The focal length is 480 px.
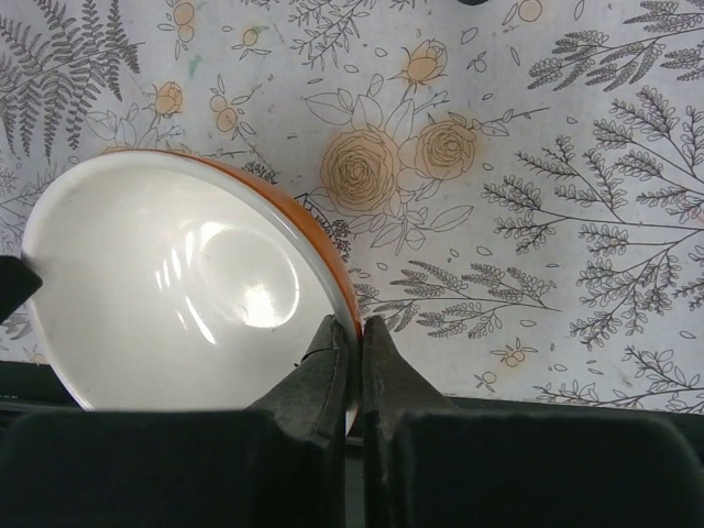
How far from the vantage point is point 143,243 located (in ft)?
0.559

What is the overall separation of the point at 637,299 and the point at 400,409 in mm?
158

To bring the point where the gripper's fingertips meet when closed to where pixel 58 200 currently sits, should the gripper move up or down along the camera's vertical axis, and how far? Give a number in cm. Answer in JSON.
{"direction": "up", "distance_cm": 3.9}

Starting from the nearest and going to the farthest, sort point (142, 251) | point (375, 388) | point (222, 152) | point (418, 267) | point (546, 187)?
point (375, 388) < point (142, 251) < point (546, 187) < point (418, 267) < point (222, 152)

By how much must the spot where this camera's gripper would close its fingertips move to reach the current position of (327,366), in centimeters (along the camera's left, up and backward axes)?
(0.7, -0.2, 4.9)

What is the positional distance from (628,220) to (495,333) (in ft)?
0.236

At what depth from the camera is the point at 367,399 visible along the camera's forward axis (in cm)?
8.5

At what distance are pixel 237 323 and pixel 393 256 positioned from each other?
0.259ft

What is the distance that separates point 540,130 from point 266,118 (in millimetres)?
130

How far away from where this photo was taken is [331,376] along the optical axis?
9.5 cm

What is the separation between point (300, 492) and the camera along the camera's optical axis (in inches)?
1.90

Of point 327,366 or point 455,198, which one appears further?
point 455,198

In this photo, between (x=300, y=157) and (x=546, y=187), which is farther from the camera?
(x=300, y=157)

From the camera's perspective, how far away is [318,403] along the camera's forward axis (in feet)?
0.267

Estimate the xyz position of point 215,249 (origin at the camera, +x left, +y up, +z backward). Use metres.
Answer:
(0.051, 0.005, -0.178)

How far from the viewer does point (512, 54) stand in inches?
7.82

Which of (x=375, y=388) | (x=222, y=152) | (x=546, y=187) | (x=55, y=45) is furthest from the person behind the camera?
(x=55, y=45)

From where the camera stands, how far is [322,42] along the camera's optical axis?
22.6 cm

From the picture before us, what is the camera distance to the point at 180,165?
0.124 meters

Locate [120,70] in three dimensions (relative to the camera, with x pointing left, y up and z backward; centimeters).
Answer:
(13.0, 10.8, -26.8)

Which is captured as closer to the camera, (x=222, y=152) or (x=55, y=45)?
(x=222, y=152)

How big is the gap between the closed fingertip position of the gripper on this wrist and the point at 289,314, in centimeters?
4.2

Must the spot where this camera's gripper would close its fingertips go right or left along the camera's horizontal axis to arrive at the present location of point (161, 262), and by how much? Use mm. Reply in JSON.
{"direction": "left", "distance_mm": 73}

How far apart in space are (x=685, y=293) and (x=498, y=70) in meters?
0.118

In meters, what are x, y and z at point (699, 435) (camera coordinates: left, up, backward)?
(-0.144, -0.071, -0.192)

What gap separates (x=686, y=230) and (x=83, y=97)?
315 mm

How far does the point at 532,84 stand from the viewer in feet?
0.647
